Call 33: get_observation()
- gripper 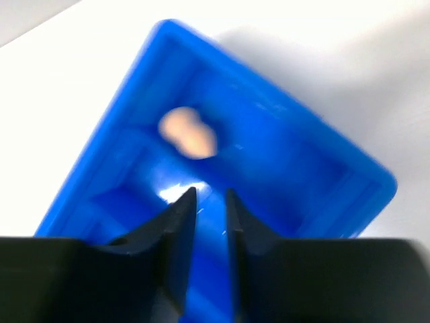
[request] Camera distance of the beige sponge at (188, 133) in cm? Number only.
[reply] 23.7
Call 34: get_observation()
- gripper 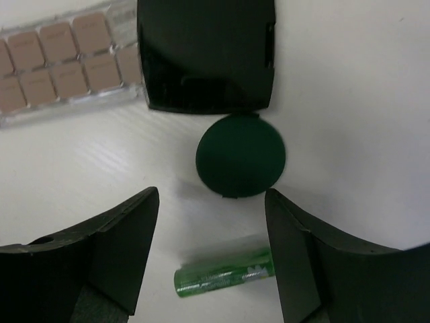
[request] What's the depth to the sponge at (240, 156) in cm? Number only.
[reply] 15.0
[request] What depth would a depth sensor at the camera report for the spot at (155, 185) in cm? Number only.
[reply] 17.1
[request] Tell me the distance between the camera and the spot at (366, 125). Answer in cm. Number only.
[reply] 14.7
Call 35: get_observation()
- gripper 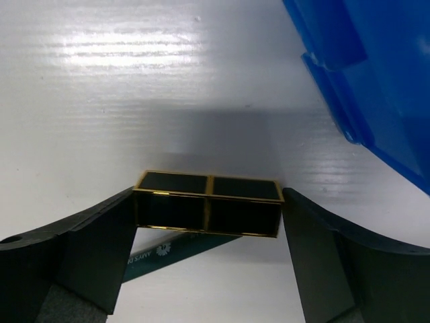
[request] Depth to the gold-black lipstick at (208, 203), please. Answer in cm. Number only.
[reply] 13.0
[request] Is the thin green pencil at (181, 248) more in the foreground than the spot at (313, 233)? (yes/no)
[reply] no
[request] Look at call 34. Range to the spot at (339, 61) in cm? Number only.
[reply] 14.0
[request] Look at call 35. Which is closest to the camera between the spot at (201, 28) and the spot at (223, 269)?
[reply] spot at (201, 28)
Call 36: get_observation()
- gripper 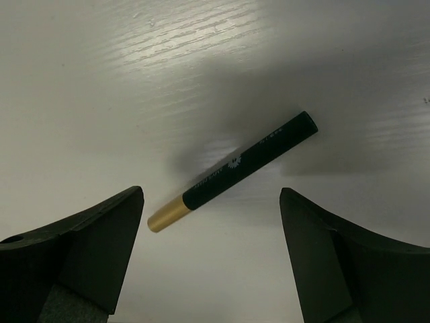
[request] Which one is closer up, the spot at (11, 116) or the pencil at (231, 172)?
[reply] pencil at (231, 172)
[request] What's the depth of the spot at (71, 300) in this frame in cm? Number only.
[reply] 8.1
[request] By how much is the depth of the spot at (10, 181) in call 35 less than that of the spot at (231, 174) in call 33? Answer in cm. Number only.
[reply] 11.9
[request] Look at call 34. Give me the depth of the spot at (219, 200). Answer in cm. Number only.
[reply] 16.8
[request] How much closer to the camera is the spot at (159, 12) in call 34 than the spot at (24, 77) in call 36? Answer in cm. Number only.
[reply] 4.3
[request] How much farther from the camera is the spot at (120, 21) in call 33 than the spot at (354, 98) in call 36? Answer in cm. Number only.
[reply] 15.4
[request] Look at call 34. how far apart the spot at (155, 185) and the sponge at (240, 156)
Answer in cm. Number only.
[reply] 6.1
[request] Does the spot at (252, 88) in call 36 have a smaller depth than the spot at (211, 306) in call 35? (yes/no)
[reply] yes
